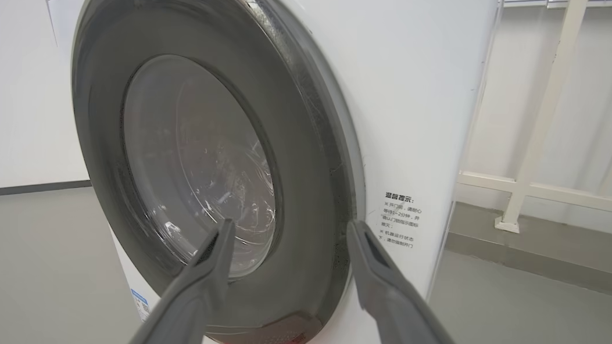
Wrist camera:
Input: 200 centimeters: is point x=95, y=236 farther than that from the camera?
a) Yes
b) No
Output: b
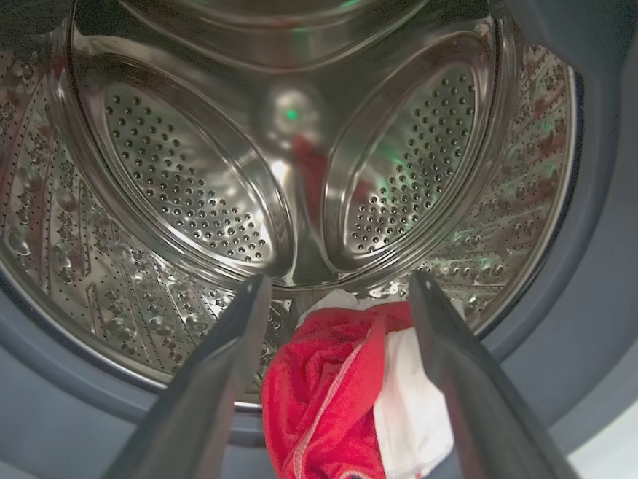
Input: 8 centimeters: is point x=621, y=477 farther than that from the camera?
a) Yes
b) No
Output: a
